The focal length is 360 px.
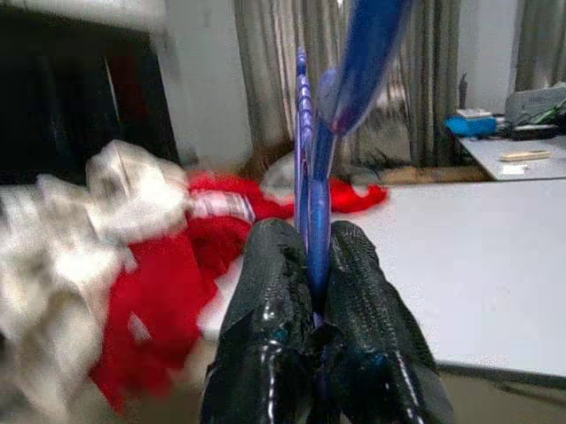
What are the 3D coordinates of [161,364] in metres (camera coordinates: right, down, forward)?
(-0.155, 0.193, 0.453)

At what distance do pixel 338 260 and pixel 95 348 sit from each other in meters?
0.511

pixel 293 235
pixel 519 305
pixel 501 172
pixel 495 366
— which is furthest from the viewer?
pixel 501 172

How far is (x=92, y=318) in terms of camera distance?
1.587 ft

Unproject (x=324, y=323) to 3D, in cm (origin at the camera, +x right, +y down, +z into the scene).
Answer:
(0.7, 2.0, 6.4)

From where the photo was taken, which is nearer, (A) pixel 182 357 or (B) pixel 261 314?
(B) pixel 261 314

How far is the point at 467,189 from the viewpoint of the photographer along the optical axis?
93.0 centimetres

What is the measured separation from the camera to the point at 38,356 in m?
0.498

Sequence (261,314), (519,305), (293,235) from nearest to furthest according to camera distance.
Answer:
(261,314), (293,235), (519,305)

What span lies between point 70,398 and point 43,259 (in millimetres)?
240

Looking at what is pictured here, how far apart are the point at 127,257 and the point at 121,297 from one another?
8.8 cm

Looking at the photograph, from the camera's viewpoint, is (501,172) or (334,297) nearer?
(334,297)

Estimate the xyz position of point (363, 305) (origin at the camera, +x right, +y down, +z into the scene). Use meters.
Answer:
(0.014, 0.017, 0.064)

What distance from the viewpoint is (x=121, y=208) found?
67.8 centimetres

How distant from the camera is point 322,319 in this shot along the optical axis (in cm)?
7.4

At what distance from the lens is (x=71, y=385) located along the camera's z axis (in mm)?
486

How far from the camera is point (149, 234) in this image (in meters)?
0.579

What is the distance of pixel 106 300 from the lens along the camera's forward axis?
1.677ft

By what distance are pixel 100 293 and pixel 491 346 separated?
0.506m

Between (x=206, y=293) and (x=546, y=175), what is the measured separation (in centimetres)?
92.2

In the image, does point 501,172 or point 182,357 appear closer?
point 182,357

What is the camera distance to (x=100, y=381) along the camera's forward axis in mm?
473

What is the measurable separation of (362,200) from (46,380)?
678mm
